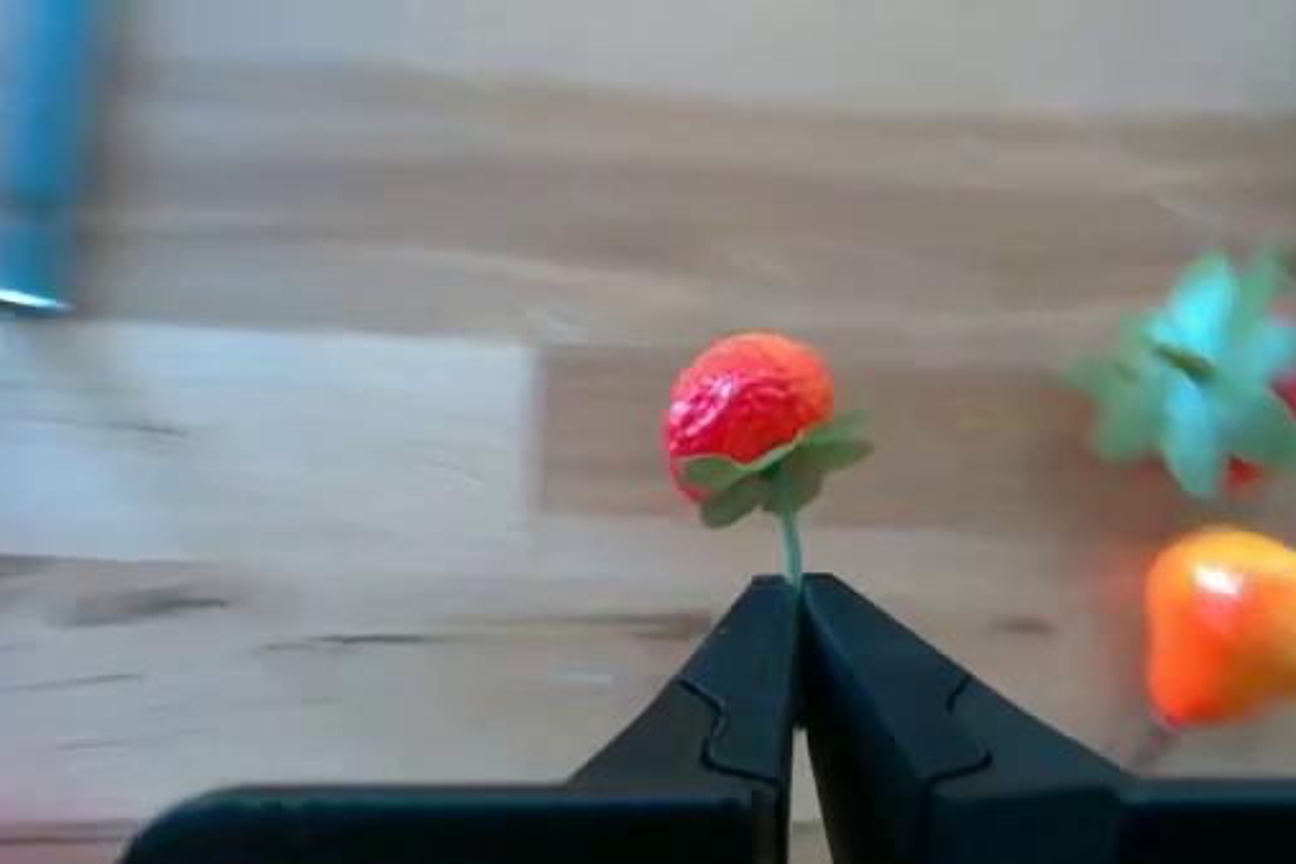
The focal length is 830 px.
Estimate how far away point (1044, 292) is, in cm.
16.2
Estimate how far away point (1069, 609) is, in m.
0.158
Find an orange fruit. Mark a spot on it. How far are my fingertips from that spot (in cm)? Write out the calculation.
Where the fingertips would meet: pixel (807, 600), depth ≈ 10.9 cm
Orange fruit: pixel (1258, 637), depth ≈ 13.5 cm
Forward = object depth - fingertip depth = 13.5 - 10.9 = 2.6 cm
Right of the fingertips ≈ 7.6 cm
Down from the fingertips ≈ 1.1 cm
Total distance = √(forward² + right² + down²) = √(2.6² + 7.6² + 1.1²) = 8.1 cm
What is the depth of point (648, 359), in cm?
15.9
